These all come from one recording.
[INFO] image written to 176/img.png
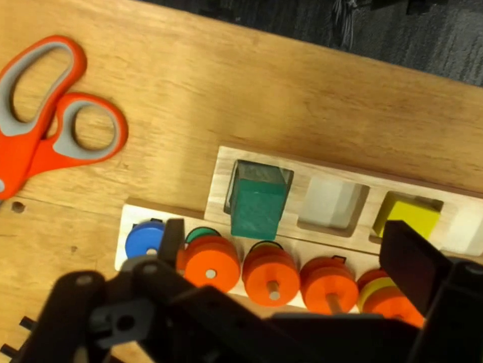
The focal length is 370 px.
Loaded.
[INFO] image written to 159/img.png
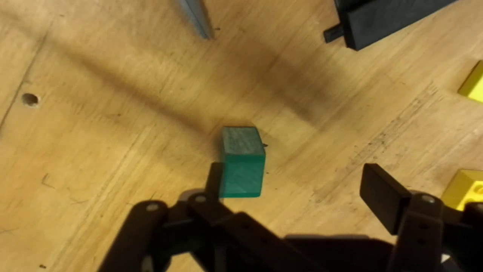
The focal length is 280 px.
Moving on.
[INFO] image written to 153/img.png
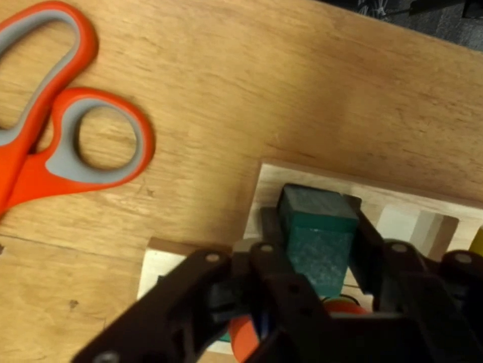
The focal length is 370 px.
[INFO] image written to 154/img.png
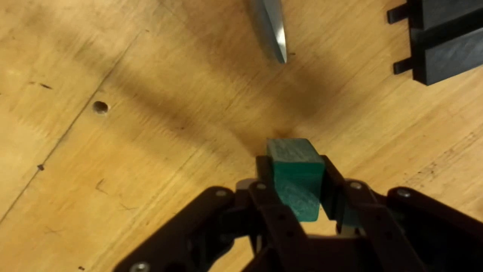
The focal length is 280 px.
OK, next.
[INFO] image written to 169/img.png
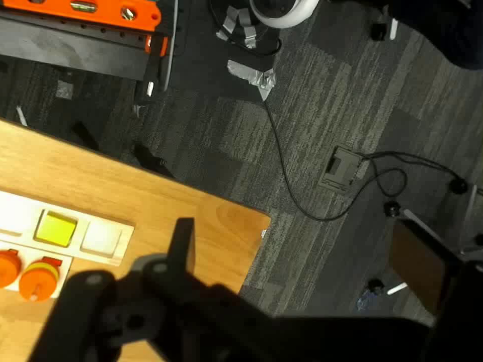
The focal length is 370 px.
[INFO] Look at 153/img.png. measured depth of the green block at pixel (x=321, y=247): 14.8 centimeters
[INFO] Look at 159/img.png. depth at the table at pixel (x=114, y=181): 21.5 centimeters
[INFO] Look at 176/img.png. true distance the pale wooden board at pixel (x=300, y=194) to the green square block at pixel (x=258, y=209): 4.4 centimeters
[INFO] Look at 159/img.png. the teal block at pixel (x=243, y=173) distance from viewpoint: 17.7 centimeters
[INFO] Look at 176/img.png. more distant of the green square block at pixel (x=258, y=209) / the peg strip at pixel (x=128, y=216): the peg strip
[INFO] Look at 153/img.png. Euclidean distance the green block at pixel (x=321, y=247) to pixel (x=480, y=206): 9.1 centimeters
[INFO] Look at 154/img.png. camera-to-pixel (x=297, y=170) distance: 15.2 centimeters
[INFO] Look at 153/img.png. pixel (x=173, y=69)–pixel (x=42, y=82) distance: 5.4 centimeters
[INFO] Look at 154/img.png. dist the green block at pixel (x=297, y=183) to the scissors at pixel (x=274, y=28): 9.0 centimeters
